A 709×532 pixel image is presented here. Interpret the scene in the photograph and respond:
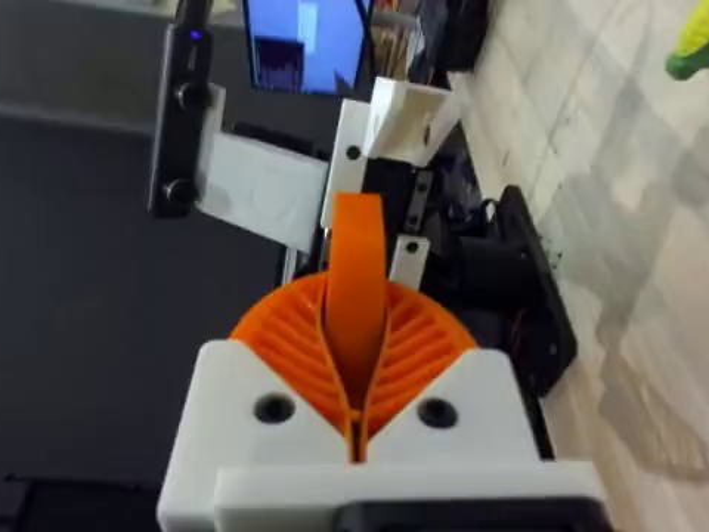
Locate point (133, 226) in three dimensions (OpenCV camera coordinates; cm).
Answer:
(-126.2, -22.5, 305.2)

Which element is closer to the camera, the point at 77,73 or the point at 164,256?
the point at 164,256

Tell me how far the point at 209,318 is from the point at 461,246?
238.9 cm

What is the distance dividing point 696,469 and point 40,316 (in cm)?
279.7

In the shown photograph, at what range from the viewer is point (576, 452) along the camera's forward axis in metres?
0.372

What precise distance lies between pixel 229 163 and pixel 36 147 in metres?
3.698

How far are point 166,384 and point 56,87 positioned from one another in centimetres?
233.7

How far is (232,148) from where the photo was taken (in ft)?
1.139

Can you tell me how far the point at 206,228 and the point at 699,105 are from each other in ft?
9.992

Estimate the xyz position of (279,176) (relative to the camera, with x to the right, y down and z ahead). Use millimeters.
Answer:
(-47, -56, 336)

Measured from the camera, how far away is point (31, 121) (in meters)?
3.576

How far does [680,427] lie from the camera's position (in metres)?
0.284

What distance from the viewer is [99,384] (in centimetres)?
231.6

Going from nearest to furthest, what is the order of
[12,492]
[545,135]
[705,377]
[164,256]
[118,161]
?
[705,377]
[545,135]
[12,492]
[164,256]
[118,161]

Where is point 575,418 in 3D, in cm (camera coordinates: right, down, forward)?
(15.2, 10.6, 37.9)

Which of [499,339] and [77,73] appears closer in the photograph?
[499,339]

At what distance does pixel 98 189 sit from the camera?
322.8cm

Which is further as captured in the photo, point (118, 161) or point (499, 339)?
point (118, 161)

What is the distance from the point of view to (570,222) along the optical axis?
0.420 m

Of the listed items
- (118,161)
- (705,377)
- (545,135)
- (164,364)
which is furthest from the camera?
(118,161)

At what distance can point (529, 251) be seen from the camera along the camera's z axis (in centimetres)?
45.8

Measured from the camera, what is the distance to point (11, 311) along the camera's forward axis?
2.517 meters

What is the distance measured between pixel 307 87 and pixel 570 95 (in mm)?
1715
